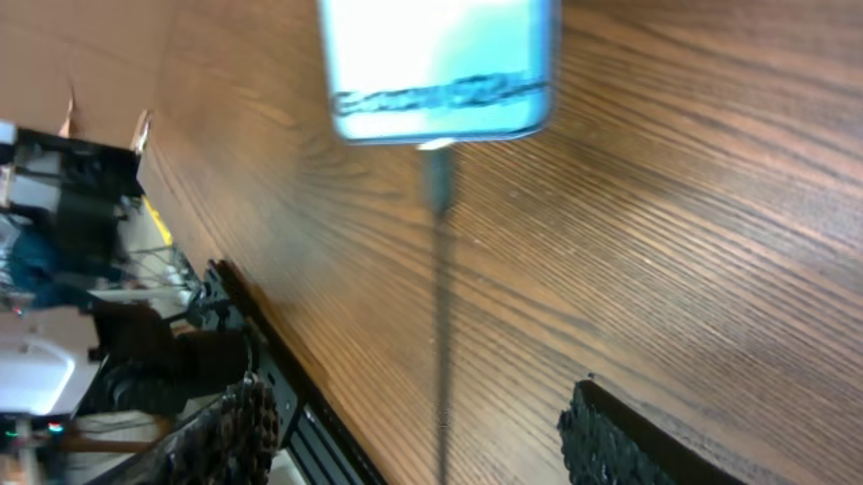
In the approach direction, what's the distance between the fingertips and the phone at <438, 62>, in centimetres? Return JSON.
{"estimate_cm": 6.7}

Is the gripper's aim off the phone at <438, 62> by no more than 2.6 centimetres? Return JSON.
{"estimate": false}

